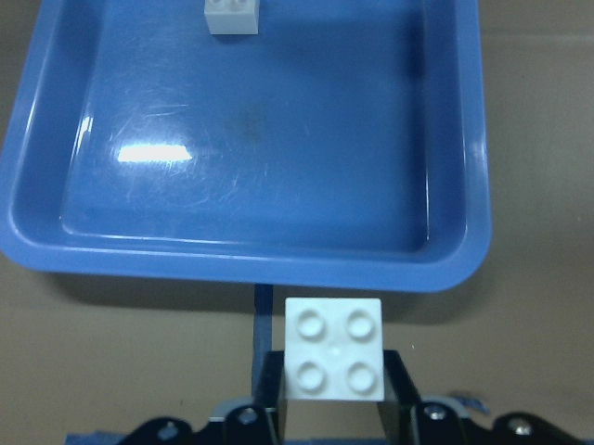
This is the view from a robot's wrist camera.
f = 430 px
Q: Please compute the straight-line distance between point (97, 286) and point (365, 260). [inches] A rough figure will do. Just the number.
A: 6
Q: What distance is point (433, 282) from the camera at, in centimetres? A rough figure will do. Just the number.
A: 21
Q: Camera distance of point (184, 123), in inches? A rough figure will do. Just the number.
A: 11
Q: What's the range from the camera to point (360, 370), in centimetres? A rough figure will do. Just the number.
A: 14
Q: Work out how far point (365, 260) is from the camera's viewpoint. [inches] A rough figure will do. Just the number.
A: 9
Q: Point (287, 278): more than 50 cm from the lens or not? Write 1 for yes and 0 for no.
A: 0
